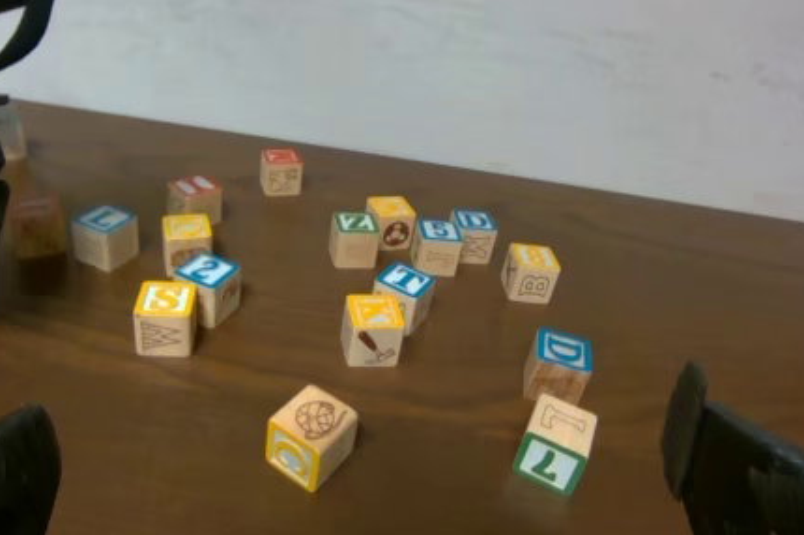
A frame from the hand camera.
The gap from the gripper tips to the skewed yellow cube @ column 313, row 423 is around 0.183 meters.
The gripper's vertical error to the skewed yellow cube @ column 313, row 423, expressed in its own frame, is 0.116 meters down.
